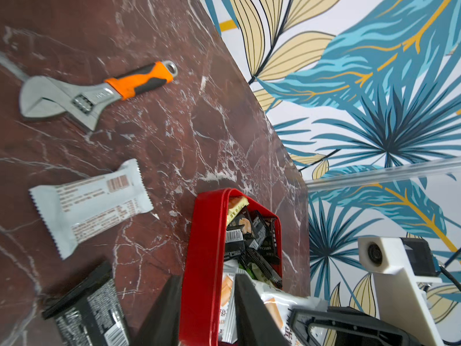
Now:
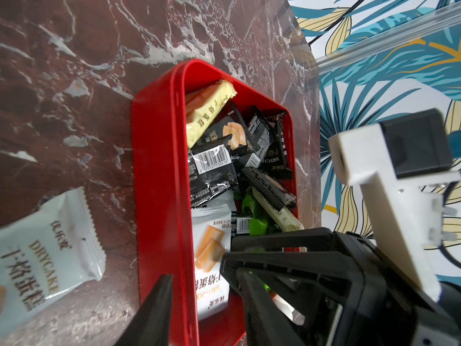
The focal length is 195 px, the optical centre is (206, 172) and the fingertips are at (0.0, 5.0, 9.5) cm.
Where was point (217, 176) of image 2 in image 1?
[234, 246]
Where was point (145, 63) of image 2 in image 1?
[204, 180]
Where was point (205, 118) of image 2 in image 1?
[233, 214]
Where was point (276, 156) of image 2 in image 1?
[269, 246]
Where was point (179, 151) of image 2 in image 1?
[222, 228]
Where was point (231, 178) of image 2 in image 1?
[241, 249]
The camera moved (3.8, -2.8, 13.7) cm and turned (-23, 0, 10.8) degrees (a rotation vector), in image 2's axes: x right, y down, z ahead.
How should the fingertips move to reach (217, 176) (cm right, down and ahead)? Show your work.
Same point in image 1: (234, 246)
Lens distortion: small
Without the rotation = (234, 246) rotated by (23, 0, -10.8) degrees = (238, 159)
Parallax in x = 238 − 217 = 21 px
Pixels from centre = 238 − 206 = 32 px
Depth = (focal length × move right − pixels from centre × move ahead) / parallax = (195 × 3.8 − 32 × 13.7) / 21 = (741 − 438.4) / 21 = 302.6 / 21 = 14.4 cm
Right of the camera = (x − centre x) × depth / focal length = (217 − 206) × 14.4 / 195 = 0.8 cm
Down from the camera = (y − centre y) × depth / focal length = (176 − 172) × 14.4 / 195 = 0.3 cm
From the fingertips = (right, down, depth) − fingertips = (0.8, 0.3, 14.4) − (0.0, 5.0, 9.5) = (0.8, -4.7, 4.9) cm
Is that point where the fingertips would close? no
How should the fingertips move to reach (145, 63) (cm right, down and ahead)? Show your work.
Same point in image 1: (204, 180)
Lens distortion: small
Without the rotation = (204, 180) rotated by (23, 0, -10.8) degrees = (198, 99)
Parallax in x = 198 − 145 = 53 px
Pixels from centre = 198 − 206 = -8 px
Depth = (focal length × move right − pixels from centre × move ahead) / parallax = (195 × 3.8 − (-8) × 13.7) / 53 = (741 − (-109.6)) / 53 = 850.6 / 53 = 16.0 cm
Right of the camera ≈ -5.1 cm
Down from the camera ≈ -8.3 cm
From the fingertips = (right, down, depth) − fingertips = (-5.1, -8.3, 16.0) − (0.0, 5.0, 9.5) = (-5.1, -13.3, 6.5) cm
Is that point where the fingertips would close? no
